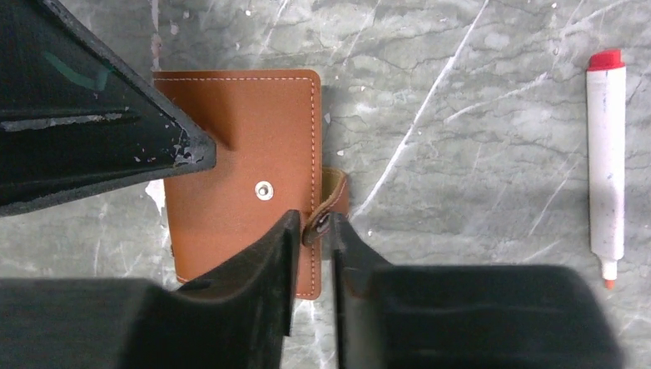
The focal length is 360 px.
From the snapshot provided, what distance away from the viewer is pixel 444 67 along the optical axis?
0.158m

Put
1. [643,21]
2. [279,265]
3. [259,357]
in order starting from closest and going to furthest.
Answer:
[259,357] < [279,265] < [643,21]

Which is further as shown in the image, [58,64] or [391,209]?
[391,209]

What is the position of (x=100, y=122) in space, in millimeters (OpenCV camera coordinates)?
(-72, -20, 115)

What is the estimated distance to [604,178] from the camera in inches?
6.15

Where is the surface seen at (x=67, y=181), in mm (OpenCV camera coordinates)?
(-80, -1, 112)

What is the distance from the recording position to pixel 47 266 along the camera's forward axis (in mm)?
212

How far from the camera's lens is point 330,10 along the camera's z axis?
0.156m

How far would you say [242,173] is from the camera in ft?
0.531

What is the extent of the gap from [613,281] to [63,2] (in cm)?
29.6

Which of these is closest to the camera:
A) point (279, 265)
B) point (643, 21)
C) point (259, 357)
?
point (259, 357)

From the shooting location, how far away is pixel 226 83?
0.151 meters

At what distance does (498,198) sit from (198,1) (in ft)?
0.548

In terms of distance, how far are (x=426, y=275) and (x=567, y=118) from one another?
0.164 meters

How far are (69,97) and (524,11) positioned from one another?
0.565ft

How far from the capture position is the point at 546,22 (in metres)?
0.149

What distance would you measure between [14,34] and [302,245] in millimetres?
120

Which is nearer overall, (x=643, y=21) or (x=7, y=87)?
(x=7, y=87)

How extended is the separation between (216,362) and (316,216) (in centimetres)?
9.8

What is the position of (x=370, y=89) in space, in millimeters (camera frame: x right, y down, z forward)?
(20, -43, 164)

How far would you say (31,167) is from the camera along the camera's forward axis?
105 millimetres

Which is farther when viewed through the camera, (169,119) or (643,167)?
(643,167)

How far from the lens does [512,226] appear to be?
17.7 cm
